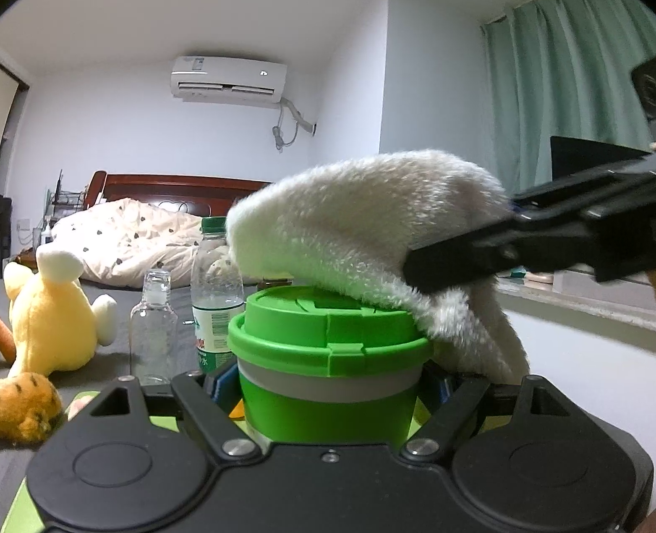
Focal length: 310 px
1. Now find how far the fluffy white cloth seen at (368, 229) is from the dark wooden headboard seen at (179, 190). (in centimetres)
approx 205.3 cm
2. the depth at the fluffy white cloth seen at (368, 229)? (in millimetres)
107 mm or so.
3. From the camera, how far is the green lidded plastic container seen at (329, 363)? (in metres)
Its depth is about 0.086 m.
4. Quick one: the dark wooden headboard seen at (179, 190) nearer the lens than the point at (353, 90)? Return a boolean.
False
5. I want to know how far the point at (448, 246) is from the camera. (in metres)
About 0.096 m from the camera.
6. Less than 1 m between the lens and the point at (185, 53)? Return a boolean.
False
